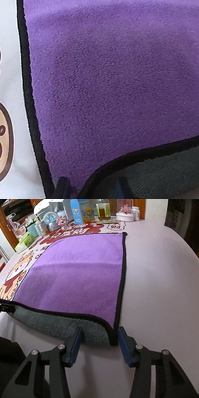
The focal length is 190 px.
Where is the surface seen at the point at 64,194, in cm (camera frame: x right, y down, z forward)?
(-1.9, 5.1, 9.5)

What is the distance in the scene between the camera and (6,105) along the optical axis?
0.449 feet

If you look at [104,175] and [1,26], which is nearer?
[104,175]

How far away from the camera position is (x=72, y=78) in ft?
0.468

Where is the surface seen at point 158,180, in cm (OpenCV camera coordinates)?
(4.4, 5.7, 12.7)

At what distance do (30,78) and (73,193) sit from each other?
0.091 metres

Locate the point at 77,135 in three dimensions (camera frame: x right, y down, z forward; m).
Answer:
(-0.015, 0.025, 0.133)

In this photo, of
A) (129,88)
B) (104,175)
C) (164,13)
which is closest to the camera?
(104,175)

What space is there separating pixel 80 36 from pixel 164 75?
7.4cm

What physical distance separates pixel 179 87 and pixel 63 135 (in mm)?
99

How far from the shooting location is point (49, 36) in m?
0.149

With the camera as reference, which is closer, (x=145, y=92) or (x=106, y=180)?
(x=106, y=180)

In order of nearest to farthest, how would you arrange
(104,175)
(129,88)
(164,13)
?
1. (104,175)
2. (129,88)
3. (164,13)

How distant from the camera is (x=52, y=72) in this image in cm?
14.2

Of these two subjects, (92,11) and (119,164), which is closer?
(119,164)

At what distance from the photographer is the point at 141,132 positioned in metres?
0.138

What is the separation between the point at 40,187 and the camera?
125 mm

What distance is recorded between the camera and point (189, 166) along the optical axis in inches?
5.18

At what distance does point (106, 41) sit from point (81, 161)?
0.309 feet

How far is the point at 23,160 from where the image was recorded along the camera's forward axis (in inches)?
5.07

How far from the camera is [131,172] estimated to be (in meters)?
0.128

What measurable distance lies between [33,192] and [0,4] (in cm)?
17.6

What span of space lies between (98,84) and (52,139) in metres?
0.052
